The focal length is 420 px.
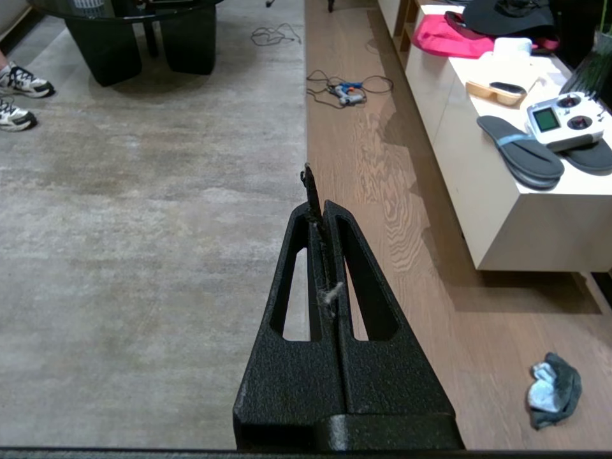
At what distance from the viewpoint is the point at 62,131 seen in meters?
1.695

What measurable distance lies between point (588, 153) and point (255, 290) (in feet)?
3.079

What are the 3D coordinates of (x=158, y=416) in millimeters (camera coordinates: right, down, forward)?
(-358, 453, 970)

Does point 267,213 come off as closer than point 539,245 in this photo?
No

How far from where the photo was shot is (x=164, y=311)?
3.798 feet

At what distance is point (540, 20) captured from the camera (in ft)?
4.641

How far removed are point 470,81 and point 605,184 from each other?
0.466 meters

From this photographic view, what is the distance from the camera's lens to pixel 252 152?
1662mm

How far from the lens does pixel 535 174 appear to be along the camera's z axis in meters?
0.970

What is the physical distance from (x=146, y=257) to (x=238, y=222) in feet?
1.057

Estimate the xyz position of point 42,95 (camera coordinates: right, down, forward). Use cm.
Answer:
(-122.7, -62.1, 185.3)

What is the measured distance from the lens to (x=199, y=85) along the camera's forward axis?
1.999 metres

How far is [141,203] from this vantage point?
144.0 centimetres

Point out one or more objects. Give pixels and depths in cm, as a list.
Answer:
- cloth (554,391): 103.2 cm
- low white cabinet (552,224): 105.1 cm

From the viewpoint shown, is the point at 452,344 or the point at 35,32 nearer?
the point at 452,344

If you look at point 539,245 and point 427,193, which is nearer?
point 539,245

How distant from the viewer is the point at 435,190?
1578 millimetres

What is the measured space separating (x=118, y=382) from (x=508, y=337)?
3.444 feet
